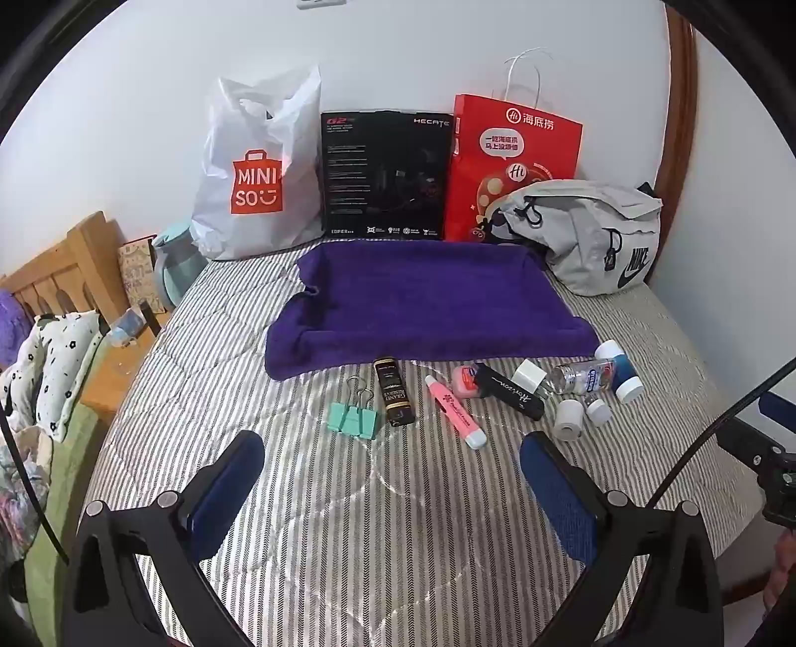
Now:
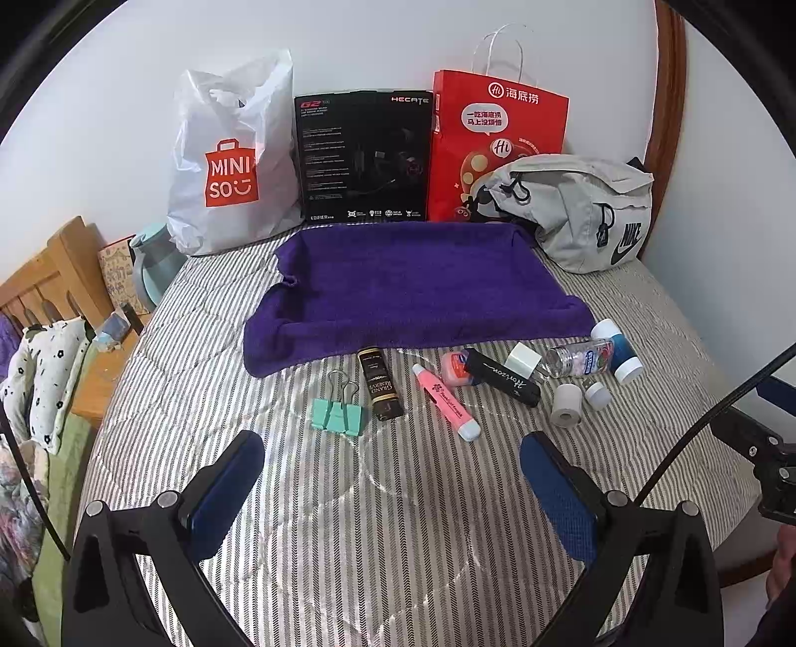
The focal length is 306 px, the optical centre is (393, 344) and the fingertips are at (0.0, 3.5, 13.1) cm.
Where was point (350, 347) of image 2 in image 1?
[367, 357]
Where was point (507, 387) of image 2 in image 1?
[513, 400]
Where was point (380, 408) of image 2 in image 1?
[393, 414]
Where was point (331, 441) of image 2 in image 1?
[345, 443]
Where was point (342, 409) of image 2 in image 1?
[358, 413]
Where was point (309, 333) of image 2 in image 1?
[329, 341]
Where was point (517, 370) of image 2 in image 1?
[523, 384]
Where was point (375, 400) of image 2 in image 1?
[389, 407]
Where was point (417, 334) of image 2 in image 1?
[430, 348]
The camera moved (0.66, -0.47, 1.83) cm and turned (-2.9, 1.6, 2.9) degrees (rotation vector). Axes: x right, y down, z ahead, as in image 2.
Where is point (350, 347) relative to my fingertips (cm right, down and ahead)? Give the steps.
Same point in image 1: (367, 357)
Lens distortion: small
Without the rotation = (367, 357) rotated by (2.9, -1.6, -2.9) degrees = (359, 343)
Parallax in x = 359 − 350 = 9 px, too small to triangulate
Estimated depth ≈ 29.8 cm
Right of the camera = (x − centre x) × depth ÷ focal length = (350 − 393) × 29.8 ÷ 306 = -4.2 cm
Down from the camera = (y − centre y) × depth ÷ focal length = (347 − 344) × 29.8 ÷ 306 = 0.3 cm
From the fingertips = (right, down, depth) − fingertips = (-4.2, 0.3, 29.8) − (0.0, 3.5, 13.1) = (-4.2, -3.2, 16.7) cm
Between the fingers? no
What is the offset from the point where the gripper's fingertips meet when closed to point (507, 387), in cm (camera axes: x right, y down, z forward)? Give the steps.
Same point in image 1: (513, 400)
Lens distortion: small
Without the rotation = (513, 400) rotated by (2.9, -1.6, -2.9) degrees = (505, 378)
Parallax in y = 378 − 387 = -9 px, too small to triangulate
Estimated depth ≈ 25.8 cm
Right of the camera ≈ 10.2 cm
Down from the camera ≈ 3.8 cm
From the fingertips = (right, down, depth) − fingertips = (10.2, 3.8, 25.8) − (0.0, 3.5, 13.1) = (10.2, 0.3, 12.7) cm
Between the fingers? no
